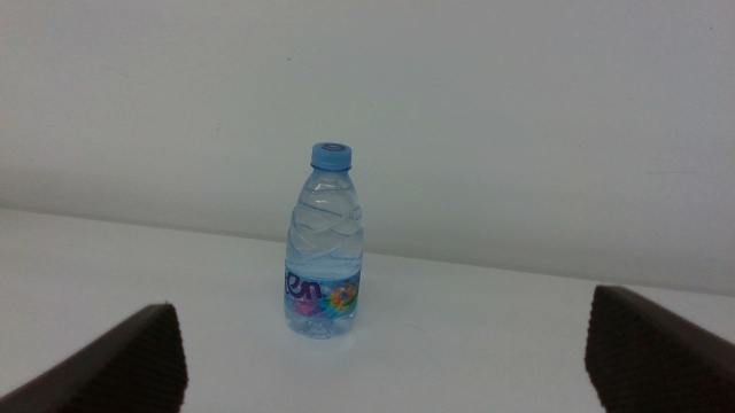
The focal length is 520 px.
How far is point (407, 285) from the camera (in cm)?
54.9
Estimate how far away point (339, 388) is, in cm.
39.4
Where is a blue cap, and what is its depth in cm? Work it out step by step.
Location: (330, 154)
Opposite edges: (311, 156), (350, 156)
Apparent size = 350 - 311 = 39 px
Physical size ≈ 3.0 cm
Distance from the camera = focal length · physical size / apparent size = 520 · 3.0 / 39 = 40.0 cm
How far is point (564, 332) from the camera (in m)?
0.503
